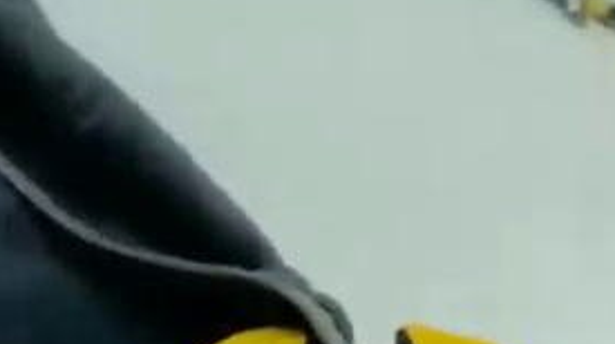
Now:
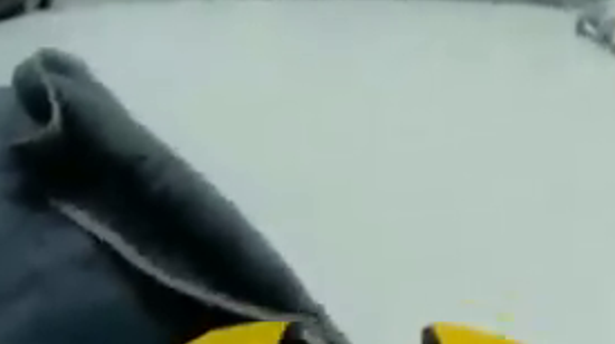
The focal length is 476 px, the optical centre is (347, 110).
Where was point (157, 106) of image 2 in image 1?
[86, 20]
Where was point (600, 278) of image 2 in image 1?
[569, 279]
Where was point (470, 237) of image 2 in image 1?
[436, 219]
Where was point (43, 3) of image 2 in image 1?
out of view
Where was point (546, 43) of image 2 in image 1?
out of view
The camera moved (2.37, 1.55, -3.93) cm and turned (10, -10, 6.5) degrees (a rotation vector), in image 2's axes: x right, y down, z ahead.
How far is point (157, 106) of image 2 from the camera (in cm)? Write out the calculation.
Match in image 1: (86, 20)
Lens distortion: too large to triangulate
Depth ≈ 43.8 cm
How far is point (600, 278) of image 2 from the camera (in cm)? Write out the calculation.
Match in image 1: (569, 279)
Lens distortion: too large to triangulate
Depth ≈ 20.3 cm
